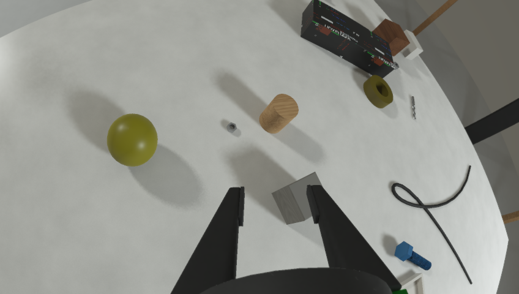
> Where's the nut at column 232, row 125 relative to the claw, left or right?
left
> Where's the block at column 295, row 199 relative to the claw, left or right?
right
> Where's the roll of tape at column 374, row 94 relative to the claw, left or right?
right
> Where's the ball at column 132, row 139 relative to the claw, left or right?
left
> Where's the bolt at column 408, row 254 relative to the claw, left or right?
right
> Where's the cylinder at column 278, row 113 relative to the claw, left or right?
right
